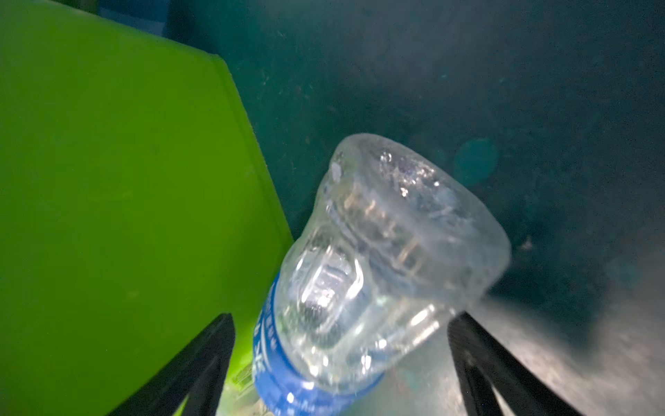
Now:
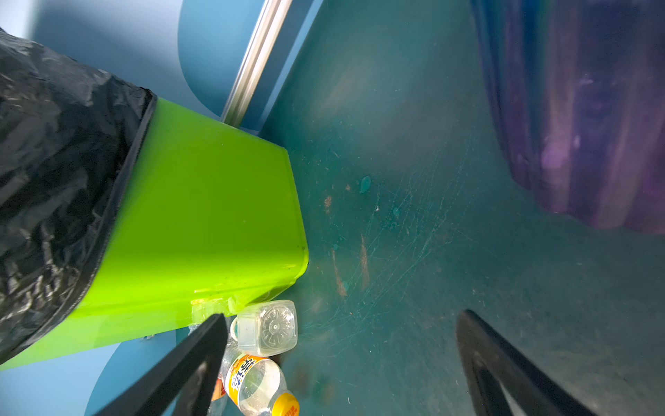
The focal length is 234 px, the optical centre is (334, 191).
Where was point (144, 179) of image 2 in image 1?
out of view
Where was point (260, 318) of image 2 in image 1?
out of view
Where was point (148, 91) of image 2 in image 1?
out of view
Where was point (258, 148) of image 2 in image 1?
[146, 57]
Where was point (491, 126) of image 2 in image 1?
out of view
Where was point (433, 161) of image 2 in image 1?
out of view
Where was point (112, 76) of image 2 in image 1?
out of view
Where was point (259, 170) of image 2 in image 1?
[157, 121]
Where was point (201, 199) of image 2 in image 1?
out of view
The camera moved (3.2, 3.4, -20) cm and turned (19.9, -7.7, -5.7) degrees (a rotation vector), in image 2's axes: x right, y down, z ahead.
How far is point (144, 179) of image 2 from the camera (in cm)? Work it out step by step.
Same point in image 1: out of view, so can't triangulate
Depth: about 23.7 cm
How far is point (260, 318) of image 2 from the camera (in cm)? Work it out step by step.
Same point in image 1: out of view, so can't triangulate
Depth: about 29.9 cm
